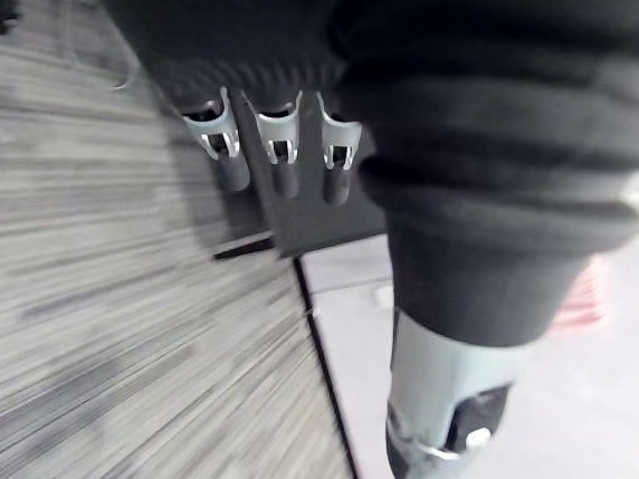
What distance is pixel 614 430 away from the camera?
0.97 meters

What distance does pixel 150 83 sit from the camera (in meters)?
0.88

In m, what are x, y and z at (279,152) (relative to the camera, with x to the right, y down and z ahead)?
(-0.016, -0.035, 0.138)

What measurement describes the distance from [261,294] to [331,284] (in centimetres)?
28.3

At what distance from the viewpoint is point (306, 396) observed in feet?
3.90

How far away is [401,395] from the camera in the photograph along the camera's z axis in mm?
123

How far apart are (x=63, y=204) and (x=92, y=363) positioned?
0.961ft

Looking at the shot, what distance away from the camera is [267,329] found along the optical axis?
42.35 inches

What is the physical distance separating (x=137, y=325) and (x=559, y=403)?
4.001 feet

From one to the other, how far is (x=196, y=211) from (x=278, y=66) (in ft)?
3.01

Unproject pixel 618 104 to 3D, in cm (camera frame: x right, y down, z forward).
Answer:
(3.9, -1.8, 4.4)

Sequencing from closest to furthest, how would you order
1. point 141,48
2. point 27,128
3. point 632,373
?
point 141,48 → point 27,128 → point 632,373

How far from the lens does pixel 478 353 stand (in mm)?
72

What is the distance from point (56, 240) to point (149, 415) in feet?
1.25

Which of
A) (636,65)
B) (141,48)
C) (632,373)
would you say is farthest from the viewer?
(632,373)

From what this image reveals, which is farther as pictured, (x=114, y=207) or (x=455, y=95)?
(x=114, y=207)

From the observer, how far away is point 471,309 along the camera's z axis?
66 millimetres

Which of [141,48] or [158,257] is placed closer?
[141,48]

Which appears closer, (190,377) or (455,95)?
(455,95)

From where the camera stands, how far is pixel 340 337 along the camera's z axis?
4.224 ft

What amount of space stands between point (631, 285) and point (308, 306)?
100.4 centimetres

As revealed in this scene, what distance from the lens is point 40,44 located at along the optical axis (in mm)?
657

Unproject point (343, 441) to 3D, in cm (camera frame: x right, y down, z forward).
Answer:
(9.8, 82.9, 134.6)
